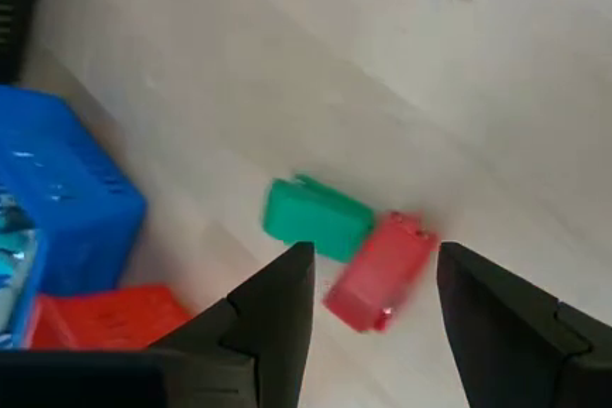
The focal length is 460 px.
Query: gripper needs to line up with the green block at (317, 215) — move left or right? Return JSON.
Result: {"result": "left"}
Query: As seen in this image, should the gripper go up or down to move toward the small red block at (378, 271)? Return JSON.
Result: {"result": "down"}
